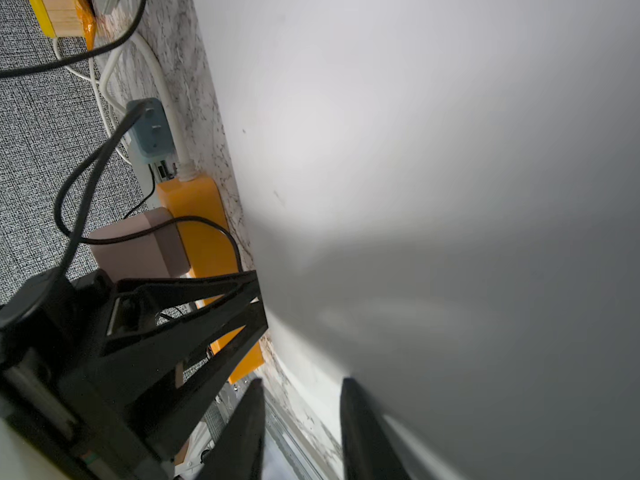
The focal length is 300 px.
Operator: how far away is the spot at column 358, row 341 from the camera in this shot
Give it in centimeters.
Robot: ~8.7 centimeters
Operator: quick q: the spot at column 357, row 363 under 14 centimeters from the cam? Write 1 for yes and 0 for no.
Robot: 1
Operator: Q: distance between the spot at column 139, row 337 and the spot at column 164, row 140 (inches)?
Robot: ~6.9 inches
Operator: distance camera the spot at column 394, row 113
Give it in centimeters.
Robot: ~4.7 centimeters
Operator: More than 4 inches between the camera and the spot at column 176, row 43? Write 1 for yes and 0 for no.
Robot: 1
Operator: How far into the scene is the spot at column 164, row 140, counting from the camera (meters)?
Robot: ~0.244 meters
